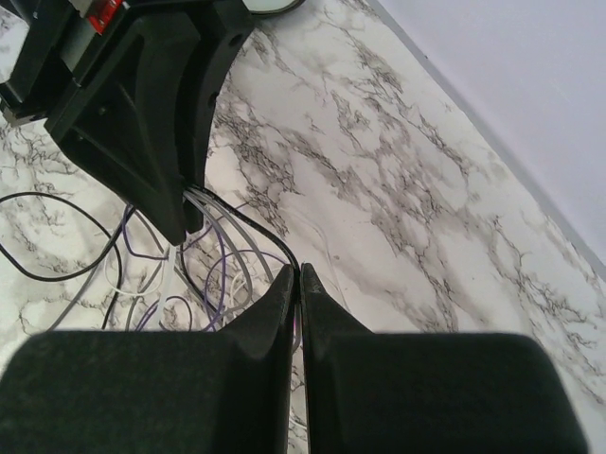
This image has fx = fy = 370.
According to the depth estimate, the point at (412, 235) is 41.0 centimeters from the camera.
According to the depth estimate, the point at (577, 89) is 42.4 centimeters from the camera.
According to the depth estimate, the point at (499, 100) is 50.2 centimeters from the camera.
